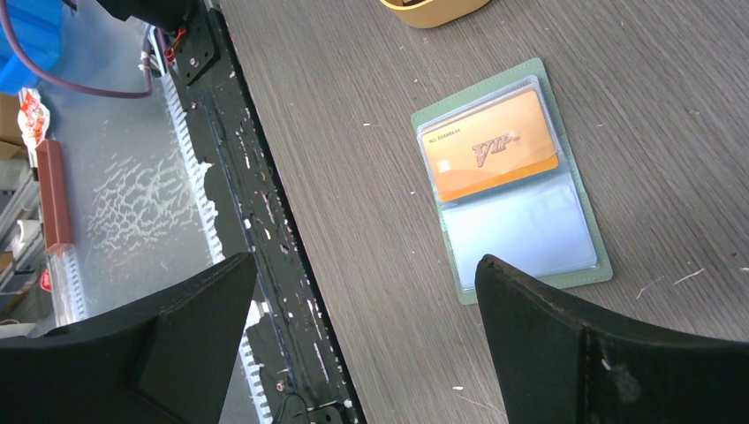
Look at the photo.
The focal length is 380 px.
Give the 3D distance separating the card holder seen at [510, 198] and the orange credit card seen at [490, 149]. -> Roughly 0.037 metres
